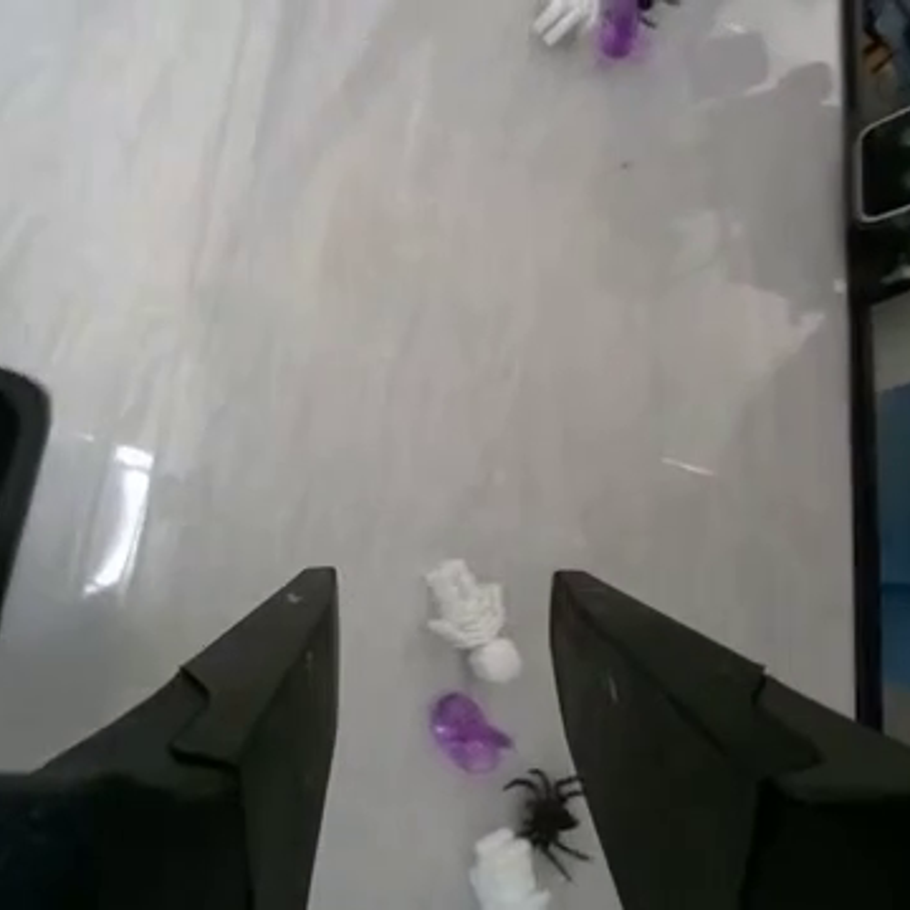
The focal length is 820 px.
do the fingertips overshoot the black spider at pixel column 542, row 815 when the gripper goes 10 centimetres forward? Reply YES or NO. YES
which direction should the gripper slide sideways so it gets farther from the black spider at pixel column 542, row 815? Left
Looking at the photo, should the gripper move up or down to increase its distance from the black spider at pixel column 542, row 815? Up
